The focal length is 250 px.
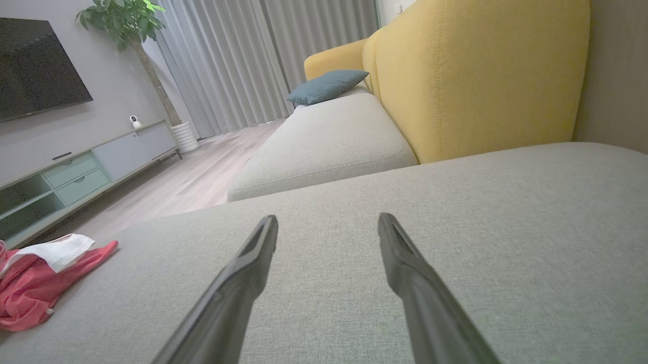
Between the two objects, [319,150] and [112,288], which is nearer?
[112,288]

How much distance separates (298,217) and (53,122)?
2951 millimetres

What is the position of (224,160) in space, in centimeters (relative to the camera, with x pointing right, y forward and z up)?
(-99.0, 246.4, 42.0)

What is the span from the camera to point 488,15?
0.424 metres

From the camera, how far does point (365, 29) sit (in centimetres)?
319.7

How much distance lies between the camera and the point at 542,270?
0.212m

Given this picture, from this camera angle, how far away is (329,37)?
3.273m

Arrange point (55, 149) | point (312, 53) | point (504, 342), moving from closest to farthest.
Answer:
point (504, 342)
point (55, 149)
point (312, 53)

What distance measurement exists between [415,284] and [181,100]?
4.628 metres

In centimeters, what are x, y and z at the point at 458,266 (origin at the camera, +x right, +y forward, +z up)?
(12.8, 23.6, -6.2)

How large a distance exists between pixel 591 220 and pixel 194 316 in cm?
35.6

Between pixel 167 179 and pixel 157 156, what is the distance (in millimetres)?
536

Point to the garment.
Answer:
(35, 283)

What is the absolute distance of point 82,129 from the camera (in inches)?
89.96

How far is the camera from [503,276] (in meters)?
0.216

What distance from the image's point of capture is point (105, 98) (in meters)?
2.547

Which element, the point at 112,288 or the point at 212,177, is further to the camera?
the point at 212,177

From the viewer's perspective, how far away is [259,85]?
3626mm

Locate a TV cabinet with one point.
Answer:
(76, 177)
